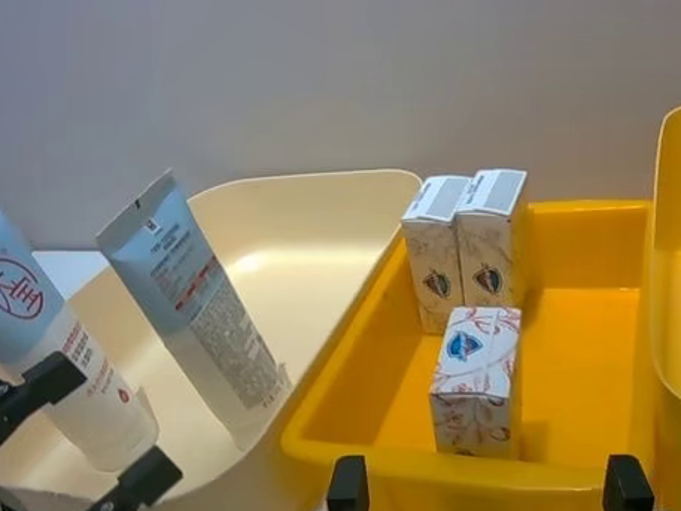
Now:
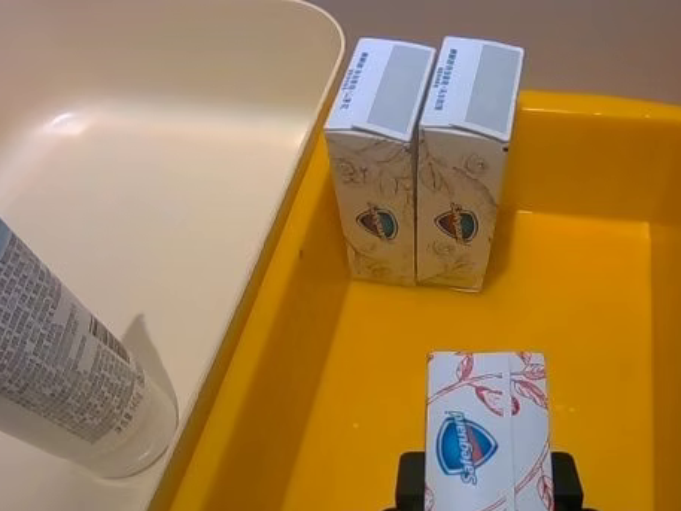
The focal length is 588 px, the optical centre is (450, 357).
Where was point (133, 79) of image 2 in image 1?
[292, 231]
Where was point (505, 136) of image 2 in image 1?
[507, 212]
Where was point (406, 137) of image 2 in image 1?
[448, 220]
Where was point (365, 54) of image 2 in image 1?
[429, 183]
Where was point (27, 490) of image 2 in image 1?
[200, 461]
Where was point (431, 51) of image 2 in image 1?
[469, 179]
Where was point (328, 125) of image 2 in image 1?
[403, 218]
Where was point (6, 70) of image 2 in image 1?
[220, 231]
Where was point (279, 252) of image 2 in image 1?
[371, 292]
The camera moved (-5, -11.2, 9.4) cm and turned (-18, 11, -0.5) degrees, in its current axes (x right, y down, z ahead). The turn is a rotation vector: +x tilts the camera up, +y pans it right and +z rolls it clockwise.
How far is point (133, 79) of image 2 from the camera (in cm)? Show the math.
Match in image 1: (292, 231)
Lens distortion: small
With the camera's turn undone = (292, 231) rotated by (18, -11, 0.5) degrees = (132, -7)
Parallax in y = -7 - 79 = -86 px
Pixels from centre = -7 - 357 = -364 px
Depth = (focal length · move down - pixels from centre · move ahead) / parallax = (588 · (-11.2) - (-364) · 9.4) / (-86) = (-6585.6 - (-3421.6)) / (-86) = -3164 / (-86) = 36.8 cm
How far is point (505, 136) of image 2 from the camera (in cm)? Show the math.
Match in image 1: (507, 212)
Lens distortion: small
With the camera's turn undone = (507, 212) rotated by (18, -11, 0.5) degrees = (395, -9)
Parallax in y = -9 - 136 = -145 px
Pixels from centre = -9 - 357 = -366 px
Depth = (focal length · move down - pixels from centre · move ahead) / parallax = (588 · (-11.2) - (-366) · 9.4) / (-145) = (-6585.6 - (-3440.4)) / (-145) = -3145.2 / (-145) = 21.7 cm
